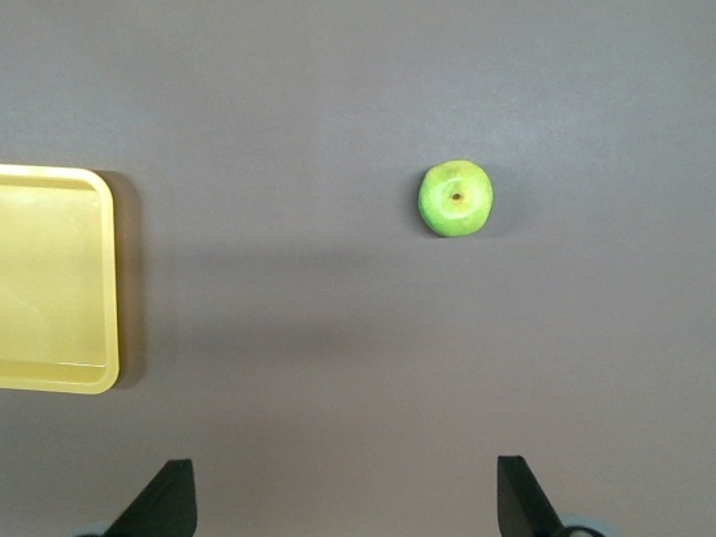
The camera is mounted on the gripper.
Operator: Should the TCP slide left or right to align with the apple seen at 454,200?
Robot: right
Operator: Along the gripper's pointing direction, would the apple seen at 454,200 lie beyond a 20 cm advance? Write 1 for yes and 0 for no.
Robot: 1
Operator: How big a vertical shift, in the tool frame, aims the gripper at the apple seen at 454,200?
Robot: 9.8 cm up
